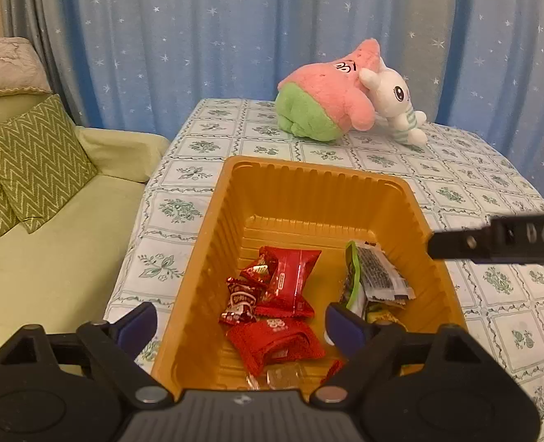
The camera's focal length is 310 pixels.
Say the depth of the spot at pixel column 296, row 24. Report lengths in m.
0.779 m
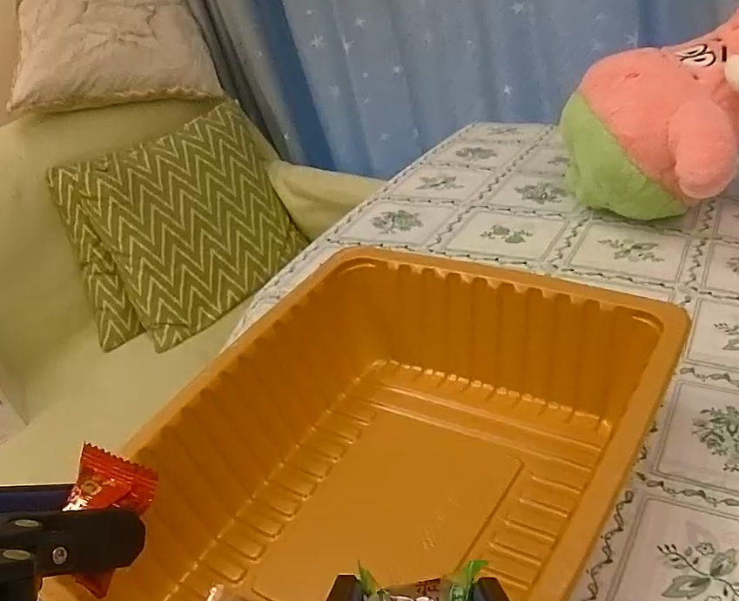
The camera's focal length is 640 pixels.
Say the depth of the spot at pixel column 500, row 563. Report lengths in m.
0.268 m
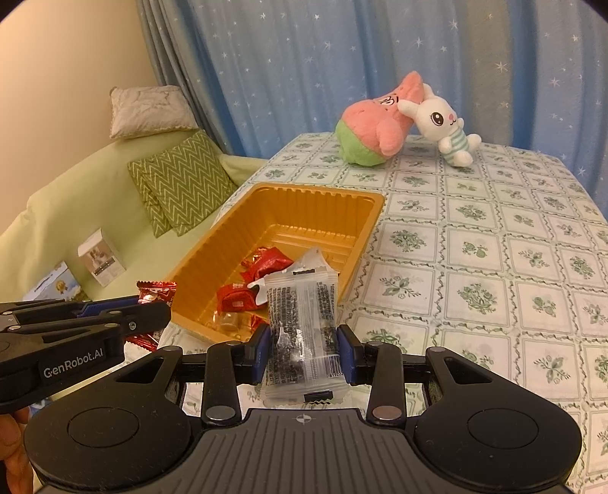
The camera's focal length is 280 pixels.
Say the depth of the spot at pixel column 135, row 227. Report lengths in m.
1.159 m
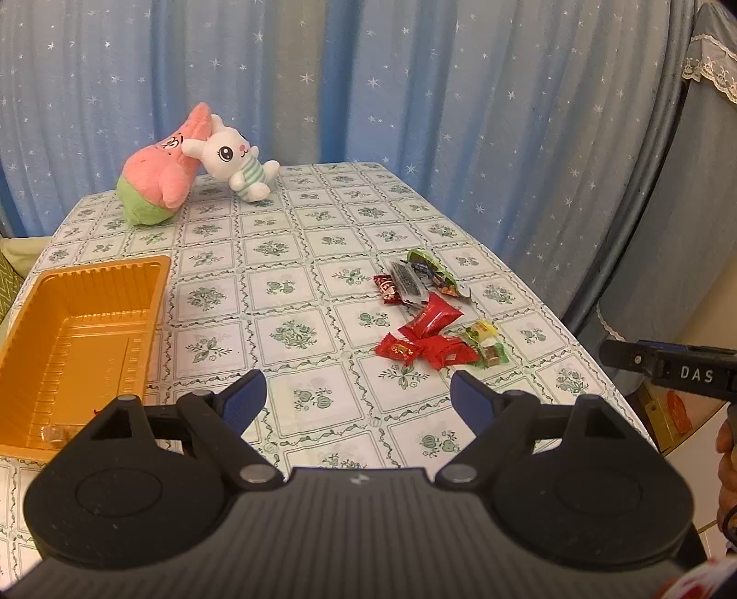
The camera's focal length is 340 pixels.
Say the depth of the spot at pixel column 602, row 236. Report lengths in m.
1.049 m
